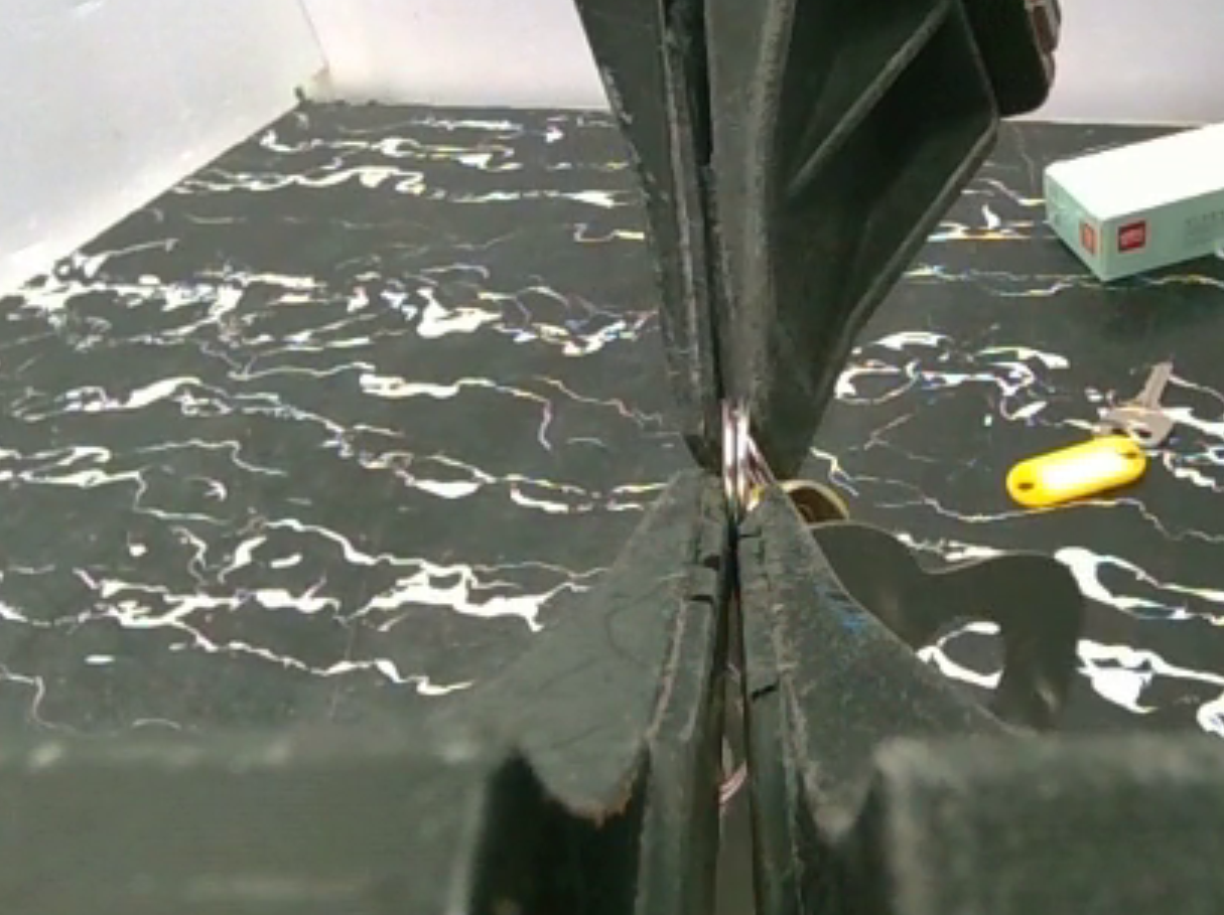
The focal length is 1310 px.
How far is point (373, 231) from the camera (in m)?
0.71
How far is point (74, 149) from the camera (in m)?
0.77
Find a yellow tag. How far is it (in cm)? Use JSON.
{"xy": [1092, 466], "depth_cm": 45.4}
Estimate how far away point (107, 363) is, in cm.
63.4
